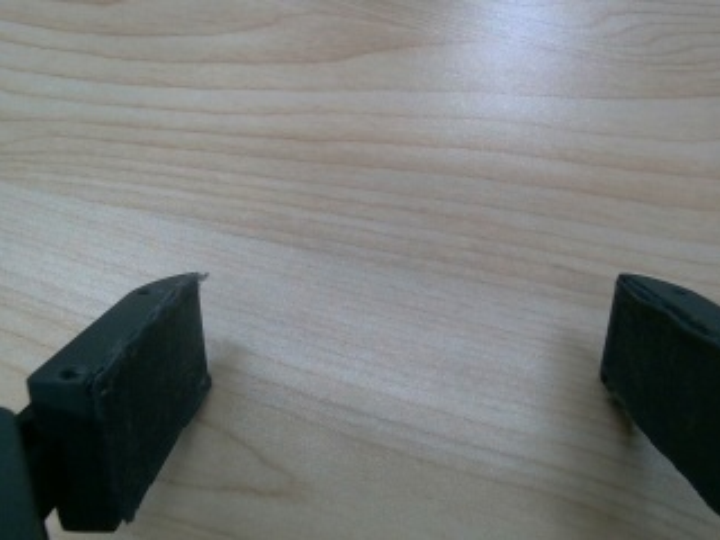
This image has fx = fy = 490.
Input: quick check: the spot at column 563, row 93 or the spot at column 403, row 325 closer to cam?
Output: spot at column 403, row 325
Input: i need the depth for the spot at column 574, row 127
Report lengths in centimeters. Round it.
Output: 13
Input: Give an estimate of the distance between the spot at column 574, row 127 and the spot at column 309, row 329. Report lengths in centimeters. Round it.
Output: 9
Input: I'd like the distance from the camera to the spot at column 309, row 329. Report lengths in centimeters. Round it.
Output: 11
